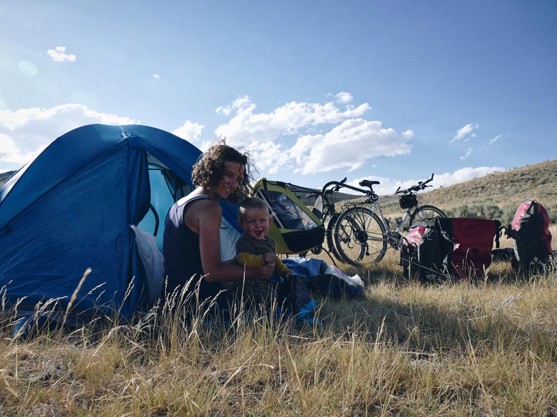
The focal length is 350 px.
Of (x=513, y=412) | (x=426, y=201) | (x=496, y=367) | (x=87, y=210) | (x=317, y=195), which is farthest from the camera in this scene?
(x=426, y=201)

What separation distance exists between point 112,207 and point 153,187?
1.88 metres

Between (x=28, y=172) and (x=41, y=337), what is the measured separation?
2026mm

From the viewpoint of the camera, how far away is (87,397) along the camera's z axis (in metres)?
2.06

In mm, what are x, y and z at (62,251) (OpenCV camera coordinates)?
(-2163, 429, 3474)

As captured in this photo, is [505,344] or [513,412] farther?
[505,344]

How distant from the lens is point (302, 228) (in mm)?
5938

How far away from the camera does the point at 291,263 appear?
15.9 ft

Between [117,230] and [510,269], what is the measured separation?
214 inches

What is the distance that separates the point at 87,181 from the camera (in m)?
3.77

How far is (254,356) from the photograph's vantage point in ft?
7.88

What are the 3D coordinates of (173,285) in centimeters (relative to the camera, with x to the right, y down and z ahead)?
(-95, 70, 317)

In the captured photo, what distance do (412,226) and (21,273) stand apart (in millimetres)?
5428

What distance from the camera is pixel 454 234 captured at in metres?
4.94

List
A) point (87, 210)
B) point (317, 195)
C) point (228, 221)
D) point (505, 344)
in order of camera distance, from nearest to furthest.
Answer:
point (505, 344) < point (87, 210) < point (228, 221) < point (317, 195)

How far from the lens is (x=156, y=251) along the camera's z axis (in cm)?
403

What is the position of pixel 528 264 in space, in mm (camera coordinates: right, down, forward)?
(3248, 732, 4710)

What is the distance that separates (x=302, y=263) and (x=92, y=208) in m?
2.58

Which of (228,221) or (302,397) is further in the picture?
(228,221)

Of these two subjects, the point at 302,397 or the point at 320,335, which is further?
the point at 320,335

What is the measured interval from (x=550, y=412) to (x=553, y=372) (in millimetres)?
422

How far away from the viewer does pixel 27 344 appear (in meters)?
2.50

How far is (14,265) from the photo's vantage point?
3393 mm
